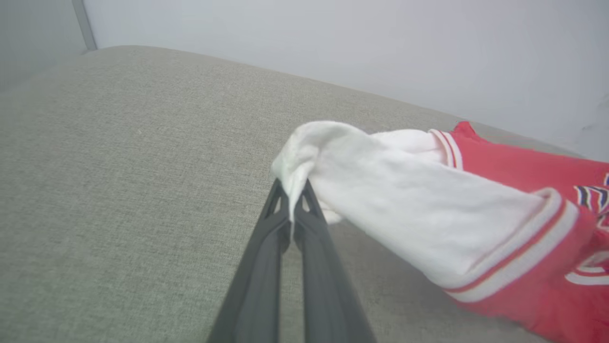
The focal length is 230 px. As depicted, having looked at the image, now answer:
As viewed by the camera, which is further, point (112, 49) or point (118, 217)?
point (112, 49)

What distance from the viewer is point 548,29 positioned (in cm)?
49.1

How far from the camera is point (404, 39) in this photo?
0.527 metres

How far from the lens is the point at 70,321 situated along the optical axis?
11.8 cm

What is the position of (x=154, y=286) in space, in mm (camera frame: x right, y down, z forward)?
(-90, 75, 138)

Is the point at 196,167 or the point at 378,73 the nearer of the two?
the point at 196,167

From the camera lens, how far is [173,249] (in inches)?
6.08

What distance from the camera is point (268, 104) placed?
1.003ft

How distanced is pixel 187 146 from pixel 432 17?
568mm

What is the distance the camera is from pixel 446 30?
509mm

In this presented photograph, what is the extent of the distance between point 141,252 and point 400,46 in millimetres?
610

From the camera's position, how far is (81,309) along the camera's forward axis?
12.3cm

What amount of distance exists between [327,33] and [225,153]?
43.8 cm

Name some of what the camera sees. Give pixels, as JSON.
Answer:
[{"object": "white sleeve", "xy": [405, 199]}]

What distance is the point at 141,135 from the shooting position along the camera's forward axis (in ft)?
0.711

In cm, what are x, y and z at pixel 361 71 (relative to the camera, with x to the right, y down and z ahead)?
(14.6, -22.9, 57.7)

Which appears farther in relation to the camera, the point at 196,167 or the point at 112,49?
the point at 112,49

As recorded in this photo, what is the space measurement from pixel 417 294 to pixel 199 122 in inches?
9.96
